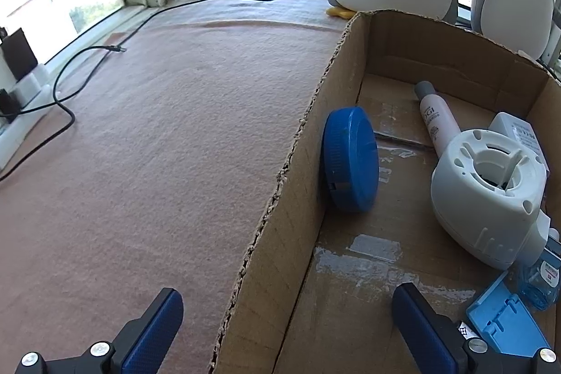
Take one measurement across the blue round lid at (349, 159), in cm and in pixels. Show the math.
Actual span ~ 4.7 cm
Opposite edges: (344, 108), (356, 212)
Span in pixels = sqrt((356 - 344)**2 + (212 - 108)**2) = 105 px
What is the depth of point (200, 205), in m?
0.157
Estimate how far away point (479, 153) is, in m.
0.110
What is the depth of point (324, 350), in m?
0.109
